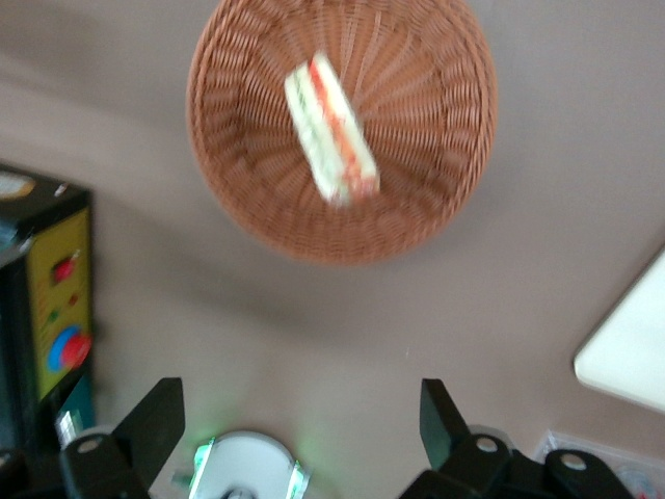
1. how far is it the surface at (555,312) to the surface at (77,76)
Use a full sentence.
The distance separating the surface at (555,312) and the surface at (77,76) is roughly 62.8 cm.
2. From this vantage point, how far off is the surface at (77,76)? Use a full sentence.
The surface at (77,76) sits 43.7 cm from the camera.
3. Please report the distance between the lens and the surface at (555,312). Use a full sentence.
The surface at (555,312) lies at roughly 51.2 cm from the camera.
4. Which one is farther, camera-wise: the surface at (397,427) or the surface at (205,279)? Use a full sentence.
Seen from the camera, of the surface at (397,427) and the surface at (205,279) the further one is the surface at (397,427).
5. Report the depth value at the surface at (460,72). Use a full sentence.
The range from the camera to the surface at (460,72) is 37.0 cm.
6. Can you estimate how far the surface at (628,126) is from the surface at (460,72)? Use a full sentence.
The surface at (460,72) and the surface at (628,126) sit about 19.2 cm from each other.
